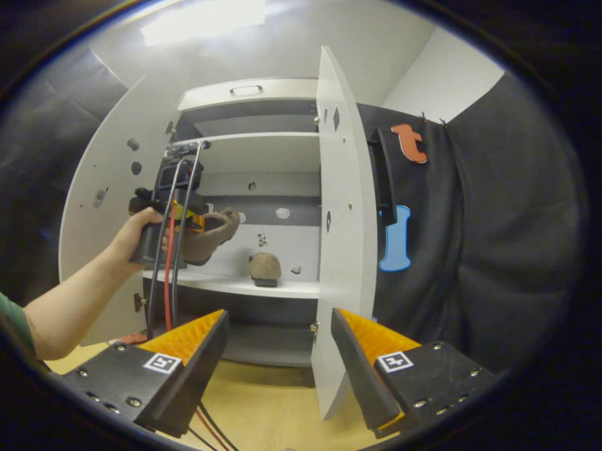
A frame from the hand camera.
does the point at column 320, row 290 exceed 30 cm in distance from the camera
=> yes
does the point at column 320, row 195 exceed 43 cm in distance from the camera
=> yes
does the point at column 158, row 148 exceed 70 cm in distance from the camera
=> no
